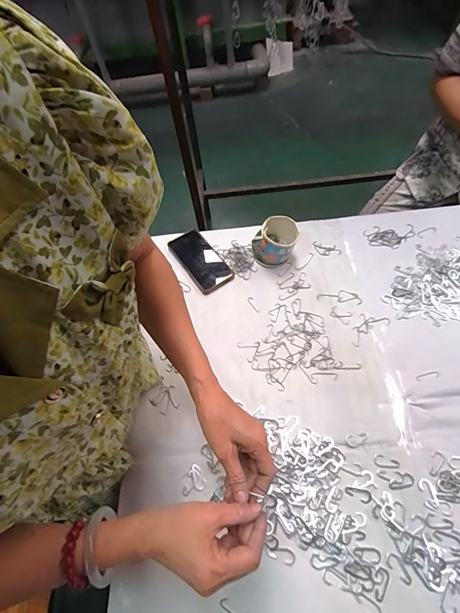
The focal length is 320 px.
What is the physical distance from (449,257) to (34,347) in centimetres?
75.6

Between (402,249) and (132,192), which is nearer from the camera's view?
(132,192)

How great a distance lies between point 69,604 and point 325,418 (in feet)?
3.677

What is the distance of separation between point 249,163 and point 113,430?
2040 millimetres

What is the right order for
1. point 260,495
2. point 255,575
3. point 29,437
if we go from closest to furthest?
point 29,437, point 260,495, point 255,575

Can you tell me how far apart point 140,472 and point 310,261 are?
1.697ft

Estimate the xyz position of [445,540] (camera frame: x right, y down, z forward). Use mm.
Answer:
(296, 320, 433)

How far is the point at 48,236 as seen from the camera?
0.233m

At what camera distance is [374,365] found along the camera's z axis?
564mm

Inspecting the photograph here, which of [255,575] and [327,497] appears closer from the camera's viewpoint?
[255,575]

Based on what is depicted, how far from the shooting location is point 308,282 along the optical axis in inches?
26.19

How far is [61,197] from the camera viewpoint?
0.226 m

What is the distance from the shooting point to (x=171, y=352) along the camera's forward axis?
400 mm

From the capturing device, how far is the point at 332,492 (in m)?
0.472

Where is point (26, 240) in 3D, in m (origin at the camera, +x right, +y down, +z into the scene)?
(-0.138, -0.044, 0.214)

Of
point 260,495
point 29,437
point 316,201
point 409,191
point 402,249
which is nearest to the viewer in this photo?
point 29,437

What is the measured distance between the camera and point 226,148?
6.972ft

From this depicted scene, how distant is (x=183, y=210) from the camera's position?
1.952 meters

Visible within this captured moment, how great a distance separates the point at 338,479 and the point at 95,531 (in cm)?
34.3

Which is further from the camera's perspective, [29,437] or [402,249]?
[402,249]

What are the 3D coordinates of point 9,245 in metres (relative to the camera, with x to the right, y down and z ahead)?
(-0.145, -0.040, 0.208)

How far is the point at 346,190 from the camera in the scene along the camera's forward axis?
170.9 centimetres

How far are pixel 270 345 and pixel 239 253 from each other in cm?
23.2
